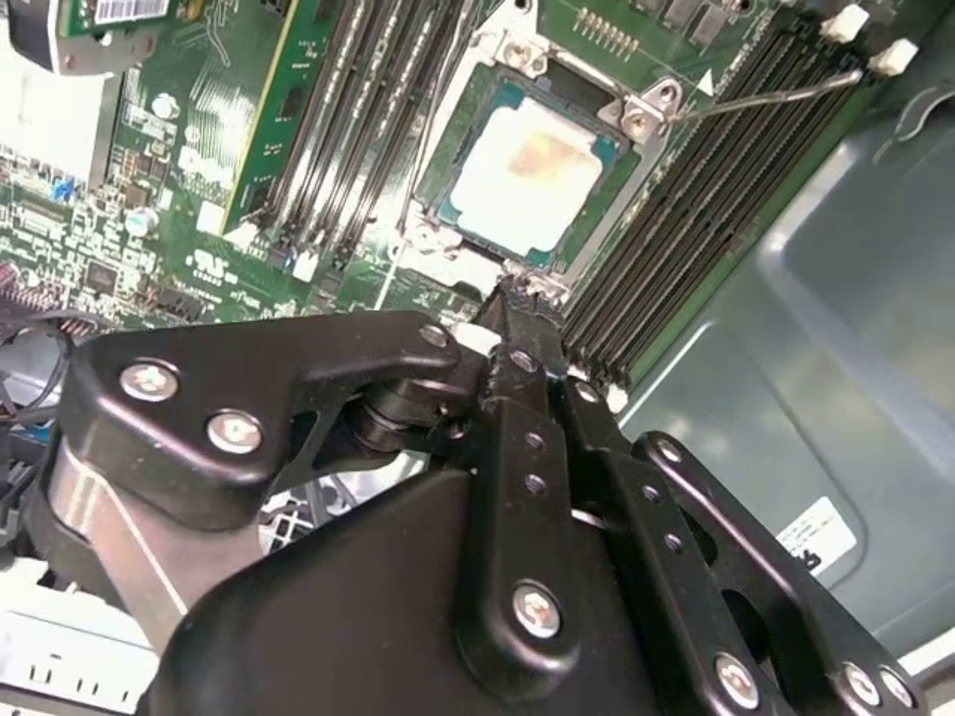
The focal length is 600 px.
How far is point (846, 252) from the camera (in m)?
0.189
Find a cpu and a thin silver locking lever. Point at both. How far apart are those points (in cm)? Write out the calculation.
Cpu: at (525, 178), depth ≈ 20.4 cm
Thin silver locking lever: at (761, 97), depth ≈ 18.9 cm
Gap across the image ≈ 7.8 cm
Depth gap = 20.4 − 18.9 = 1.5 cm
Straight-line distance = √(gap across the image² + depth gap²) = √(7.8² + 1.5²) = 7.9 cm
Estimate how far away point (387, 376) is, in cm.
10.2
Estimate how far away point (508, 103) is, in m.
0.193
